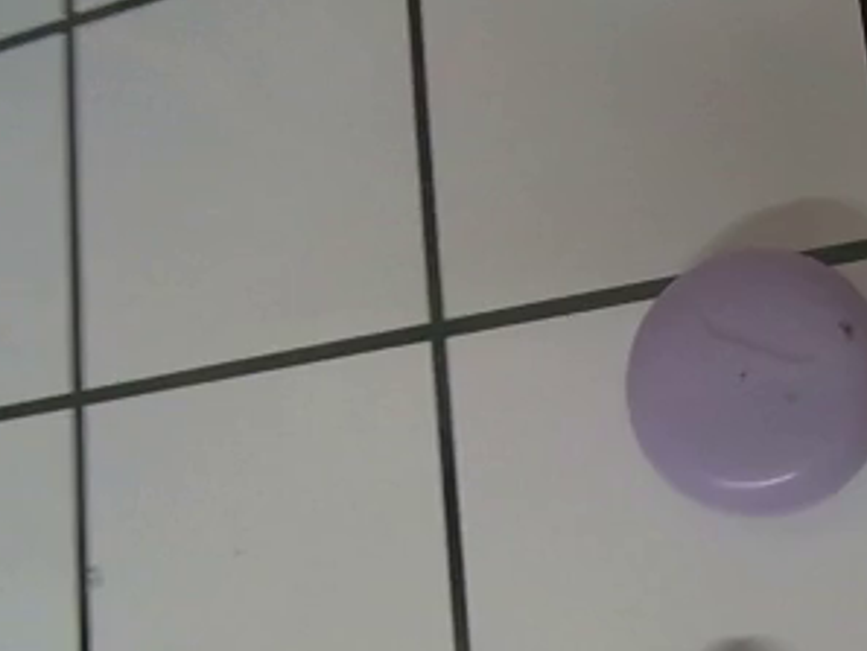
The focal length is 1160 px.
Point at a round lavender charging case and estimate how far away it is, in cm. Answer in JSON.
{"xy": [760, 372], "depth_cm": 20.5}
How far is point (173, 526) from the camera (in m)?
0.269
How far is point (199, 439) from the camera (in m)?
0.269
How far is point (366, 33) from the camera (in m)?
0.267
